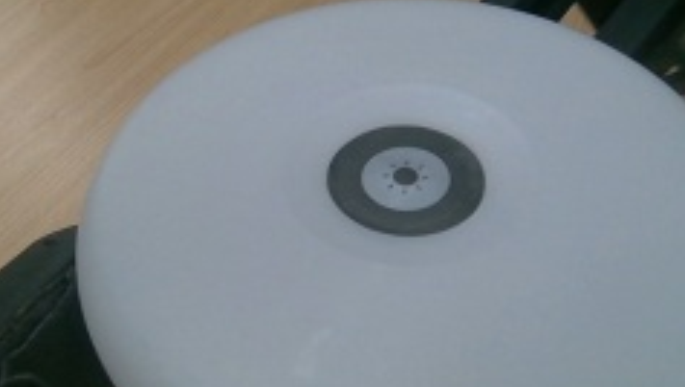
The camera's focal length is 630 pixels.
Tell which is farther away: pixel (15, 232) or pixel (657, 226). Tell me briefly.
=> Measured from the camera, the farther of pixel (15, 232) and pixel (657, 226) is pixel (15, 232).
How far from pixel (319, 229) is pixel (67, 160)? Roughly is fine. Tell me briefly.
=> Going straight from pixel (67, 160) to pixel (319, 229) covers 22cm.
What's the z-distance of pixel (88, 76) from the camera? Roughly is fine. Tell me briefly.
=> The depth of pixel (88, 76) is 29cm.
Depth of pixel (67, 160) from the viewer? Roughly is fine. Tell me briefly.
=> Pixel (67, 160) appears at a camera distance of 25cm.
